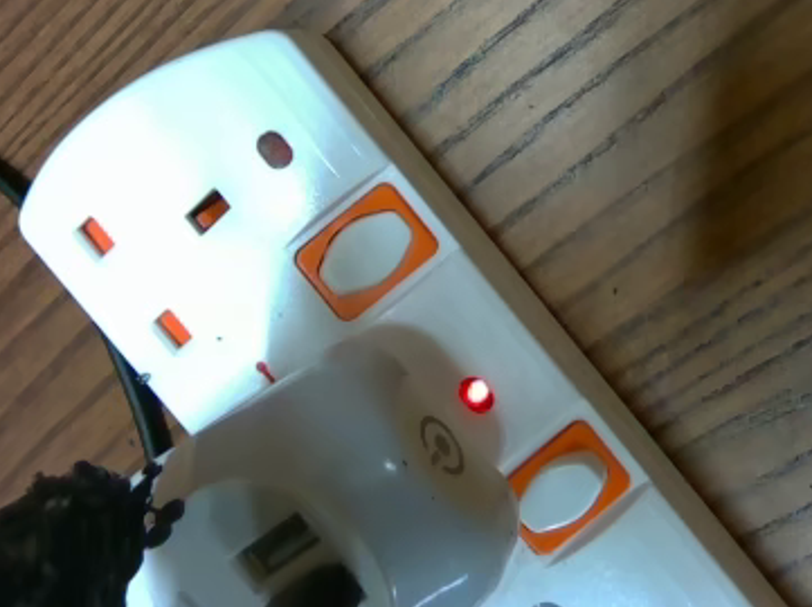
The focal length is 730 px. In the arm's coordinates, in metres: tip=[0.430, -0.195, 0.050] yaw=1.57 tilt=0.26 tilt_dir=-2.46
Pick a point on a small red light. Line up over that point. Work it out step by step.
Small red light: pixel (475, 396)
Spot straight below the gripper: (531, 394)
Gap right in the picture ≈ -0.010 m
Gap up in the picture ≈ 0.000 m
Picture right, in the arm's axes = (cos(yaw), sin(yaw)) = (cos(1.57), sin(1.57)) = (0.001, 1.000)
Picture up, in the arm's axes = (-sin(yaw), cos(yaw)) = (-1.000, 0.001)
Move = gap right × picture right + gap up × picture up = -0.010 × (0.001, 1.000) + 0.000 × (-1.000, 0.001) = (0.000, -0.010) m
New position = tip + move = (0.430, -0.195) + (0.000, -0.010) = (0.430, -0.205) m
Distance to move = √(0.000² + (-0.010)²) = 0.010 m
Lined up already (within 0.02 m)? 0.010 < 0.02, so yes
